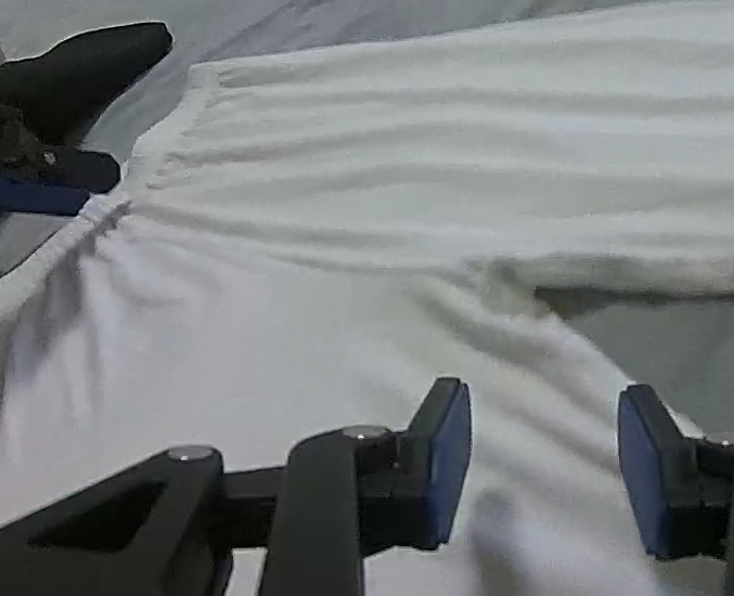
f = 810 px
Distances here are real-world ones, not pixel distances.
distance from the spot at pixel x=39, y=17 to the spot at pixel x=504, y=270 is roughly 0.87 m
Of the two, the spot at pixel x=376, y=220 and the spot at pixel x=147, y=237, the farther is the spot at pixel x=147, y=237.
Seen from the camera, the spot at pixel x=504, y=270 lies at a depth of 0.22 m.
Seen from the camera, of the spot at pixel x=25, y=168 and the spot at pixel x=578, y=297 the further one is the spot at pixel x=25, y=168.
